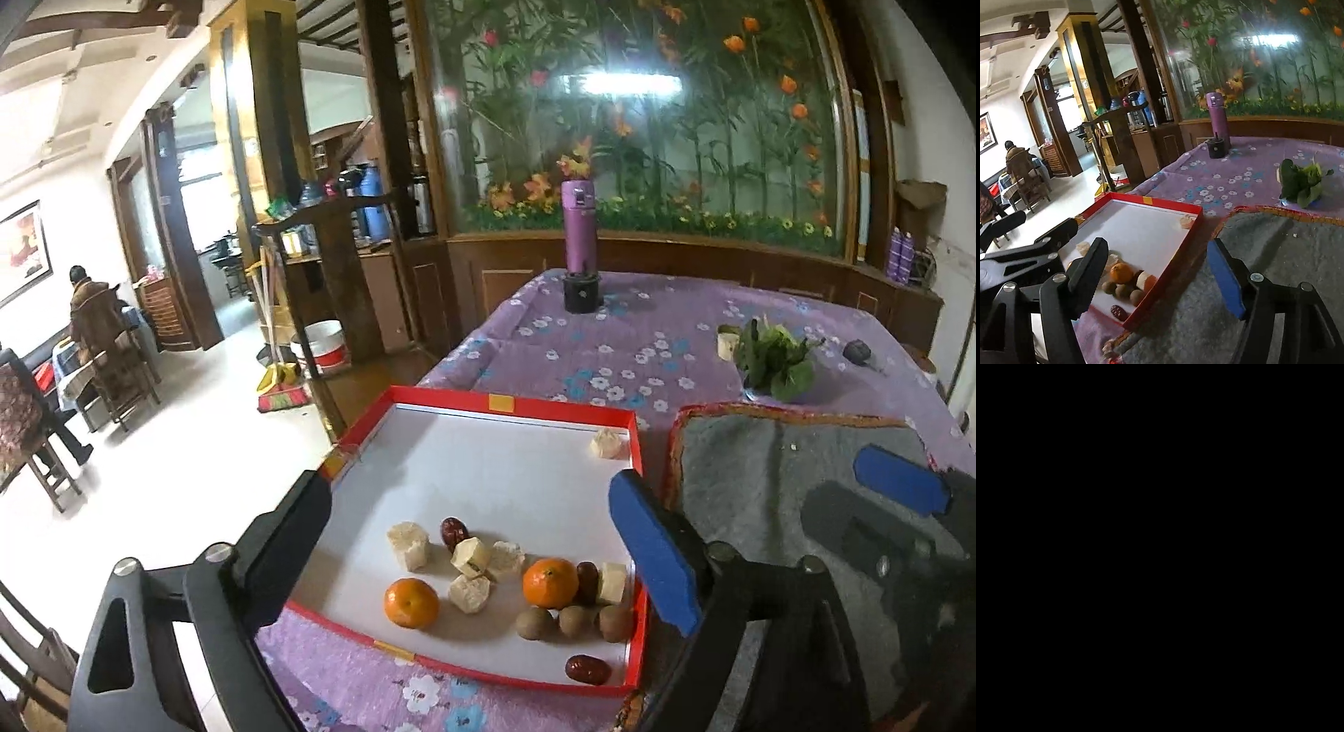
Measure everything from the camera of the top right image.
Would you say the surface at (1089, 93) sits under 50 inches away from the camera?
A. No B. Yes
A
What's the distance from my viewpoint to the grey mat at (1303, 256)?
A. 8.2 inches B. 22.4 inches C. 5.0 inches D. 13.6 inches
A
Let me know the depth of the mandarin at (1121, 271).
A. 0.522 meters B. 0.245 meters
B
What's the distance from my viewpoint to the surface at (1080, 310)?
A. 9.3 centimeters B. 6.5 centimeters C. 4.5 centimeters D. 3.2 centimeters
B
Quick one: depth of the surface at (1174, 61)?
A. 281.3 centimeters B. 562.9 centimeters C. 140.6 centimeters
C
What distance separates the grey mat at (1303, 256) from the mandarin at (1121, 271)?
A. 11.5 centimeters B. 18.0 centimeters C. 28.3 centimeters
C
